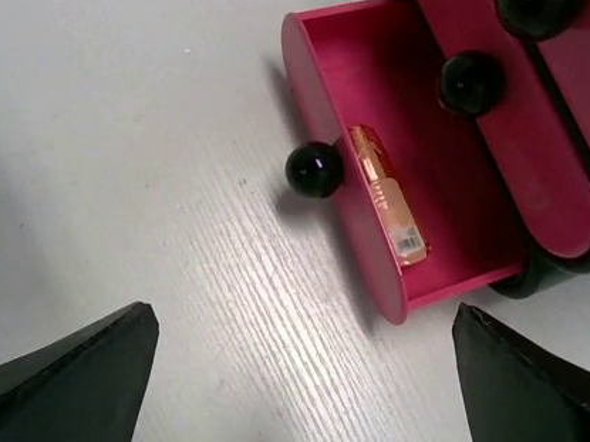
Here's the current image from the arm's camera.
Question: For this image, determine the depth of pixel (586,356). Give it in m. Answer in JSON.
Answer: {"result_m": 0.316}

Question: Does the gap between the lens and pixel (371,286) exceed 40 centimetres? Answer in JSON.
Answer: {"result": false}

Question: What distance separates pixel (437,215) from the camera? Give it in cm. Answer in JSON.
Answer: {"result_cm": 31.8}

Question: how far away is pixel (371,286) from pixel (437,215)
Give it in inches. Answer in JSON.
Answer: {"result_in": 2.3}

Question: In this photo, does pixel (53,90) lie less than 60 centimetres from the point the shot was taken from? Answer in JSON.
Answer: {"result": true}

